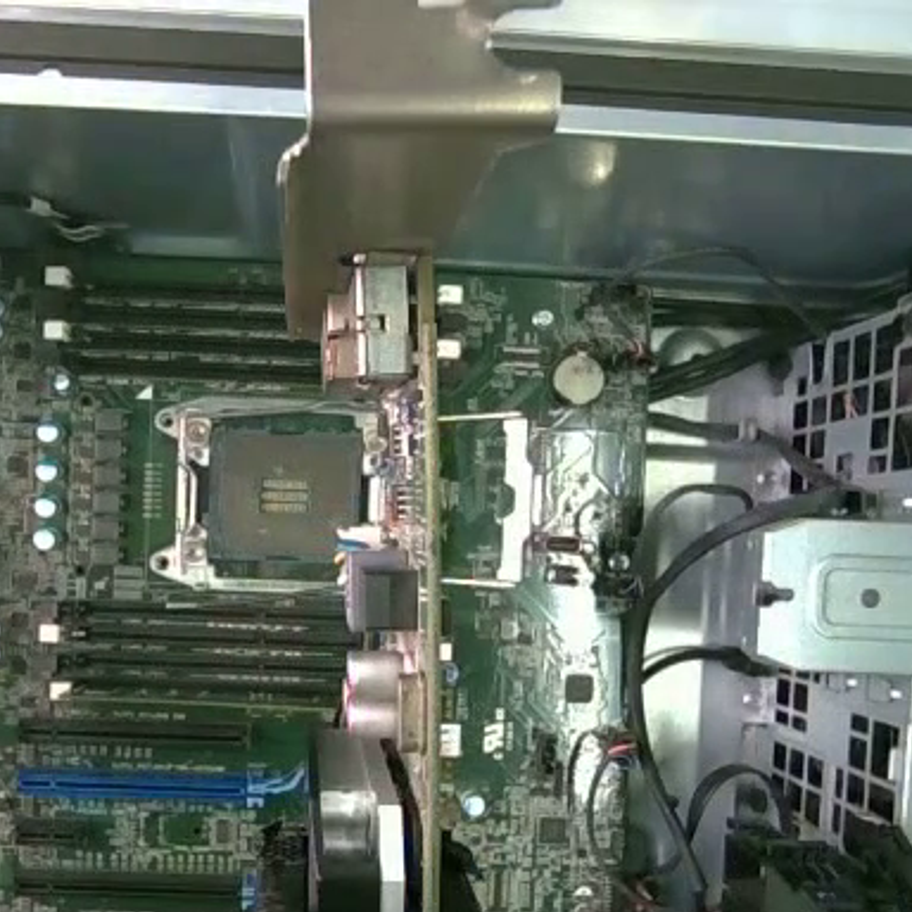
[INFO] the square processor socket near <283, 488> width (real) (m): 0.060
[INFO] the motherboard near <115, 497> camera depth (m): 0.361
